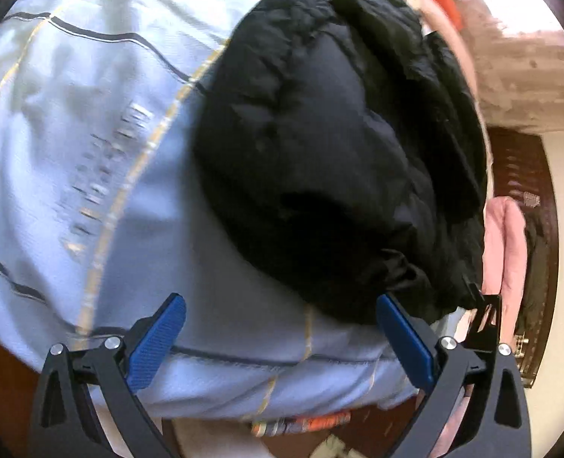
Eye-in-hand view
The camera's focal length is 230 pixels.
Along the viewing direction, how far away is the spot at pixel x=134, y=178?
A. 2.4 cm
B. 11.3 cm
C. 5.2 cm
B
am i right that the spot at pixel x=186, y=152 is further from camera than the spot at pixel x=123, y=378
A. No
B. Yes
B
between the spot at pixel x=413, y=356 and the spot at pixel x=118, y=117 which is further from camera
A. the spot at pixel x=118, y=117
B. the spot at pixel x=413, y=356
A
